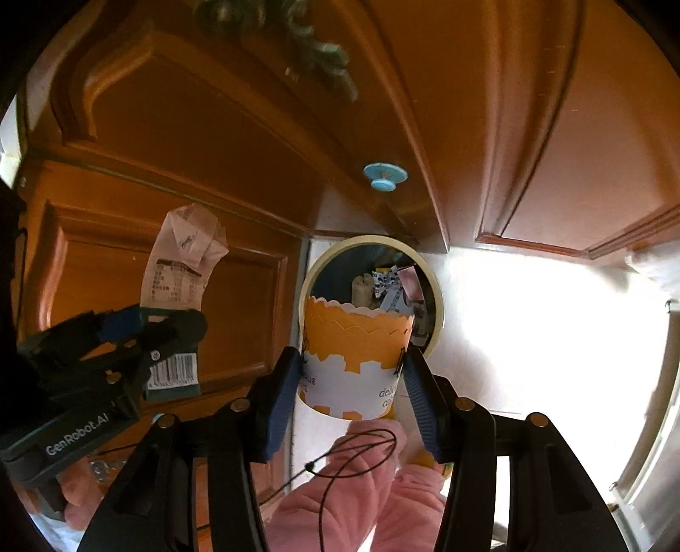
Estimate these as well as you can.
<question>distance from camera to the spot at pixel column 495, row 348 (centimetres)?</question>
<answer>50.7 cm</answer>
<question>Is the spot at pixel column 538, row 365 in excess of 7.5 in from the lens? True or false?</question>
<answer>True</answer>
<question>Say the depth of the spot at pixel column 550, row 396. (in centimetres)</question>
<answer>45.0 cm</answer>
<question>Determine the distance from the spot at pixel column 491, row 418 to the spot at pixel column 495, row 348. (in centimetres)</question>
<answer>53.7 cm</answer>
